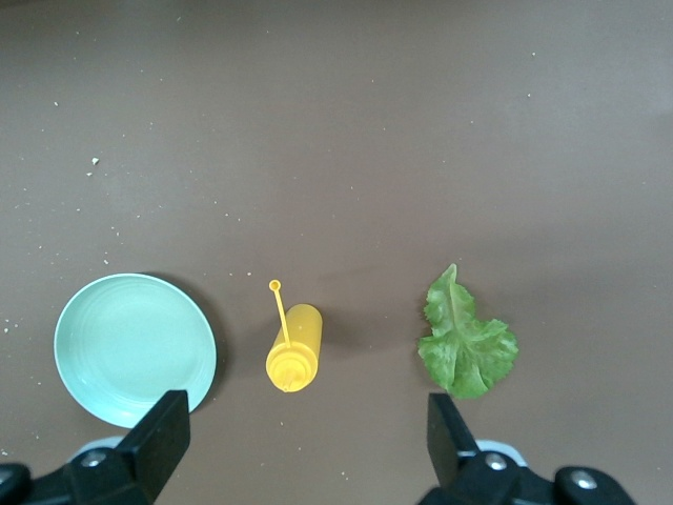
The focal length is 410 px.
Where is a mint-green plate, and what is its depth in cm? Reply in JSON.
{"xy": [134, 341], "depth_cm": 51.0}
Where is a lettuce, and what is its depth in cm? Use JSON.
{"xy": [468, 352], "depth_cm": 50.4}
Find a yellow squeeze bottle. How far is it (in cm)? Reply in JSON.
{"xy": [292, 357], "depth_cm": 36.0}
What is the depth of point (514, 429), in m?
0.531
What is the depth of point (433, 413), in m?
0.139
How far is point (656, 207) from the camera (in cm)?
48.8
